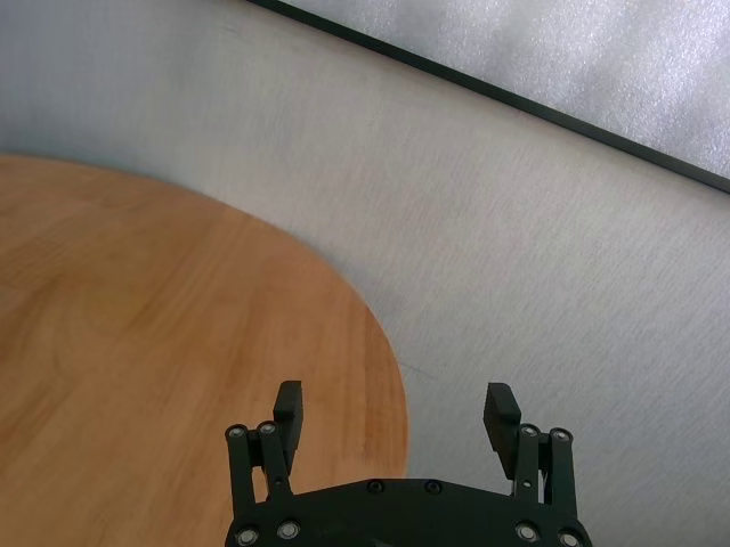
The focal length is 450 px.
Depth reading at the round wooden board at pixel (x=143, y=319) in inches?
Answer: about 14.3 inches
